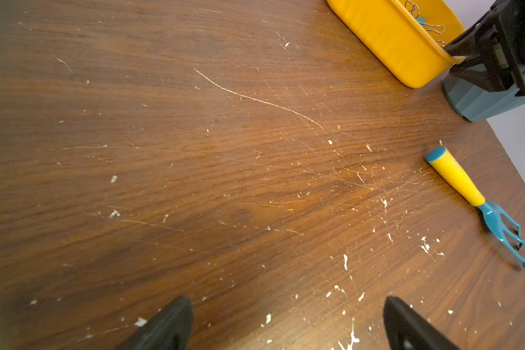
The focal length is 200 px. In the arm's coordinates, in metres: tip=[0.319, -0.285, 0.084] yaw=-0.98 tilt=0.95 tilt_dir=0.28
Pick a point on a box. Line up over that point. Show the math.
Box: pixel (388, 40)
Going straight down, the gripper lands at: (252, 292)
Gap right in the image: about 0.182 m
Gap up in the image: about 0.323 m
Image right, in the arm's axes = (cos(yaw), sin(yaw)) = (cos(-0.98), sin(-0.98)) = (0.557, -0.830)
Image up, in the arm's axes = (-sin(yaw), cos(yaw)) = (0.830, 0.557)
Move = gap right * image right + gap up * image up = 0.182 * (0.557, -0.830) + 0.323 * (0.830, 0.557) = (0.369, 0.029) m
Goal = tip + move = (0.319, -0.285) + (0.369, 0.029) = (0.688, -0.256) m
Length of the move = sqrt(0.369^2 + 0.029^2) = 0.370 m
Lined up to begin with (within 0.02 m)? 0.370 >= 0.02, so no
